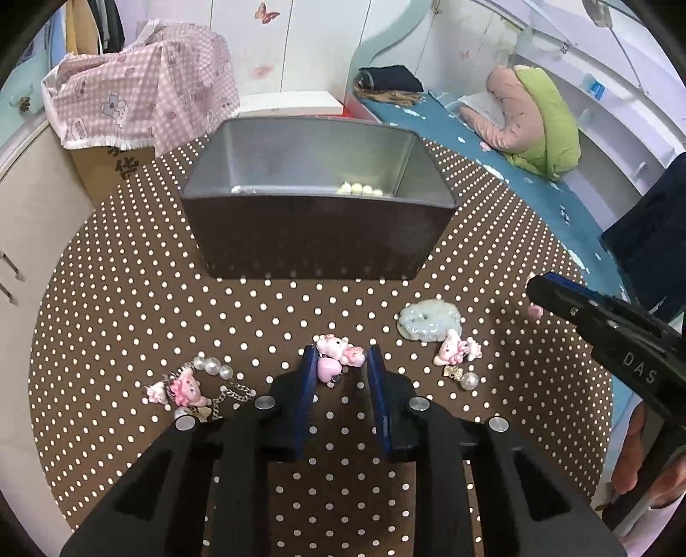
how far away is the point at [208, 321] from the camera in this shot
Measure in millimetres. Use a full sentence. Judging by eye, the point at [208, 321] is 145 mm from the camera.
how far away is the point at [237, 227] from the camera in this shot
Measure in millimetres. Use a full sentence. Judging by eye, the point at [237, 227] is 125 mm from the camera.
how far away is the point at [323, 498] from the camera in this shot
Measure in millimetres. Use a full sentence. Judging by eye, the point at [323, 498] is 104 mm from the camera.
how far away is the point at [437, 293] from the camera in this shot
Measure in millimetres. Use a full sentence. Judging by eye, the point at [437, 293] is 182 mm from the camera.
